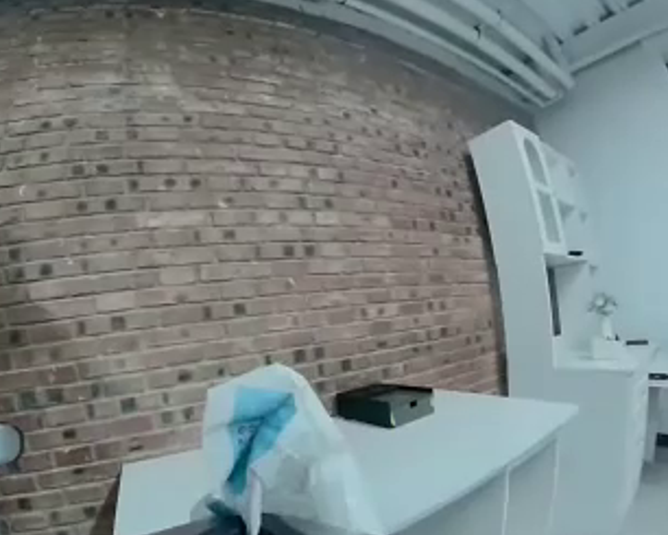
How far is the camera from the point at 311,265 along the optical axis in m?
1.150

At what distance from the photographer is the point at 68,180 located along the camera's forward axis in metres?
0.783

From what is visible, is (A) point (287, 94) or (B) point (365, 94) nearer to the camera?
(A) point (287, 94)

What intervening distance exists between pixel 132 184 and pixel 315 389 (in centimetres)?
88.0

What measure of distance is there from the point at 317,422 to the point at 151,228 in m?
0.962

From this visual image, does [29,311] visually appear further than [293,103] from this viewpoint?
No

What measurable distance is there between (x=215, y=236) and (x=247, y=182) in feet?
0.757

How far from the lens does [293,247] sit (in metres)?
1.128

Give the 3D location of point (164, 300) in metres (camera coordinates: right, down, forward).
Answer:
(-0.478, 0.078, 0.857)

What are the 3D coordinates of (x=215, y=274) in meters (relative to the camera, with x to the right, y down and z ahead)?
(-0.355, 0.010, 0.958)

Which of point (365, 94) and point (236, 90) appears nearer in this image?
point (236, 90)

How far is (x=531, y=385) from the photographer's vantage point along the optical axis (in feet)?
4.858

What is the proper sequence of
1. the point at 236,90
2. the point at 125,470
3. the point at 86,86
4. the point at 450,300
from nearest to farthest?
1. the point at 125,470
2. the point at 86,86
3. the point at 236,90
4. the point at 450,300

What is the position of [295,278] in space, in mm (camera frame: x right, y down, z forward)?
(-126, 34, 1107)

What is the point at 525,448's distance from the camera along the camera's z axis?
2.116ft

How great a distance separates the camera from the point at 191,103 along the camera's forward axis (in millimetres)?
1054

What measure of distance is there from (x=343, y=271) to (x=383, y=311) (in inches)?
8.77

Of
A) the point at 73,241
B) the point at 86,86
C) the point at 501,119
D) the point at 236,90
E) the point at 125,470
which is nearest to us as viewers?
the point at 125,470

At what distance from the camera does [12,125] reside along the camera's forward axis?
71.7cm

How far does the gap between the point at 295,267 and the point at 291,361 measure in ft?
1.033

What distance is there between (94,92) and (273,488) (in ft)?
4.161

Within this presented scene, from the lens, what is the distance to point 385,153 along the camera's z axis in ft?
4.887

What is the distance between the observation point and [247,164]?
1110 mm
